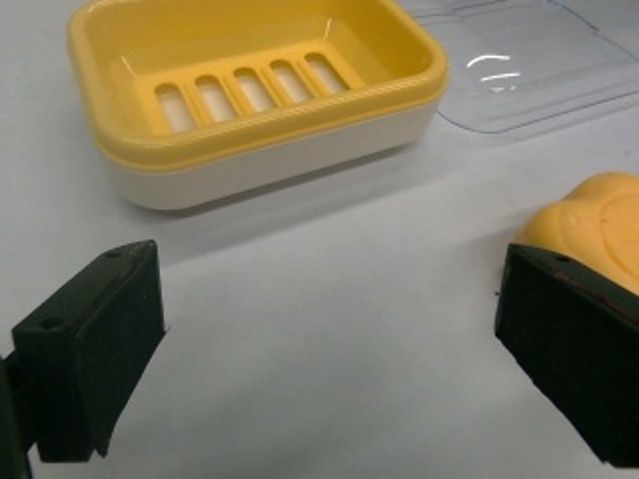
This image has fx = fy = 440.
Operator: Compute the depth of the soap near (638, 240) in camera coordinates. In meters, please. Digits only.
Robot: 0.125
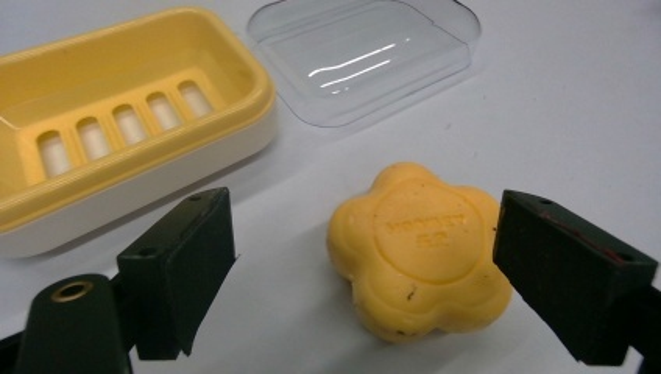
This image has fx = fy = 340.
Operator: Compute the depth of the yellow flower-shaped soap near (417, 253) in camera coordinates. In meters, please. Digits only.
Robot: 0.107
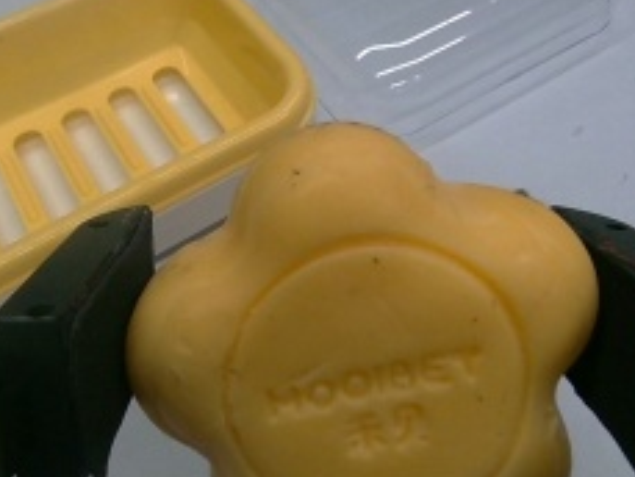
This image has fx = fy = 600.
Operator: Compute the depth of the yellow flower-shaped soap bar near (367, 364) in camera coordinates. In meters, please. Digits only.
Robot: 0.066
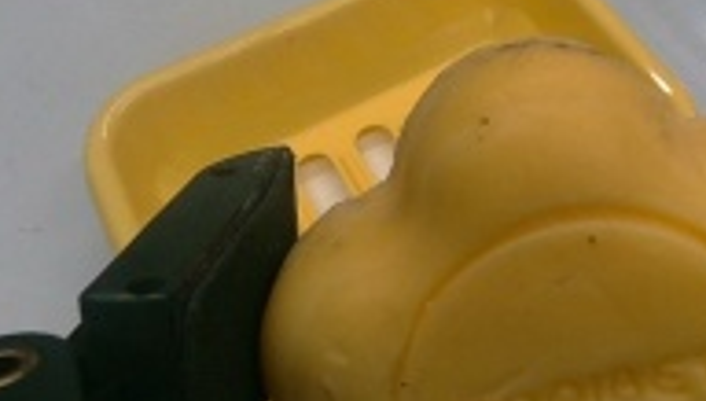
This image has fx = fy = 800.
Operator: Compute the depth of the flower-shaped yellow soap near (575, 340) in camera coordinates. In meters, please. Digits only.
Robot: 0.064
